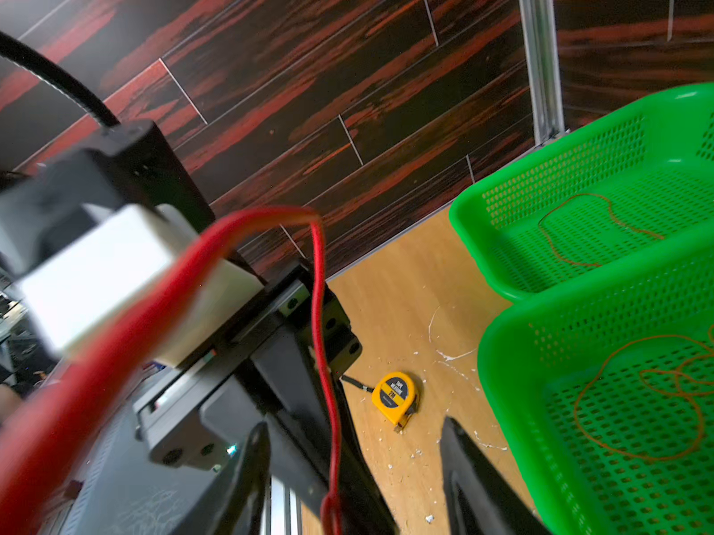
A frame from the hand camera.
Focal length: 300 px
[request] Camera-to-point at column 549, row 299 range? Measure in cm.
[reply] 30.2 centimetres.
[request] How far from the camera would you say the point at column 400, row 404 is? Measure in cm.
[reply] 39.6 centimetres.
[request] Work out how far the point at column 471, row 122 is from the camera's viewpoint. Measure in cm.
[reply] 68.8 centimetres.
